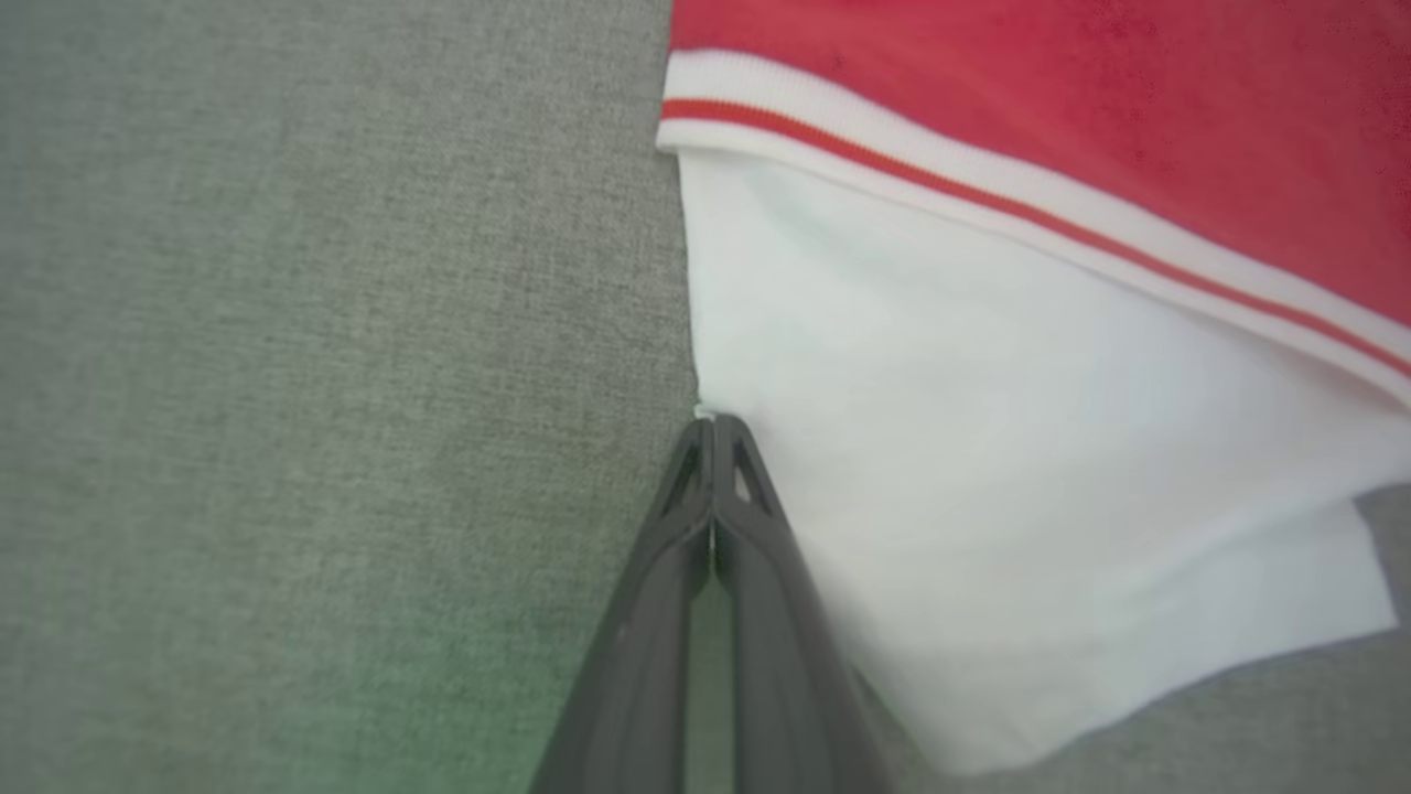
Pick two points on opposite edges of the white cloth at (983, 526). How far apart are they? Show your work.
Real size ≈ 9.4 cm
Opposite edges: (906, 726), (1083, 270)
Size in pixels = √((1083 - 906)² + (726 - 270)²) = 489 px
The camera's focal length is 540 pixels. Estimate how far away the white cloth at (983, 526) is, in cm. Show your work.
Depth = focal length × real size / size in pixels = 540 × 9.4 / 489 = 10.4 cm
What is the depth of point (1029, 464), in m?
0.10
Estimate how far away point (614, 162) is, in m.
0.11
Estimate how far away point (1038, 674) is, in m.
0.09
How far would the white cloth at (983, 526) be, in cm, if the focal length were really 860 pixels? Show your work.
Depth = focal length × real size / size in pixels = 860 × 9.4 / 489 = 16.5 cm
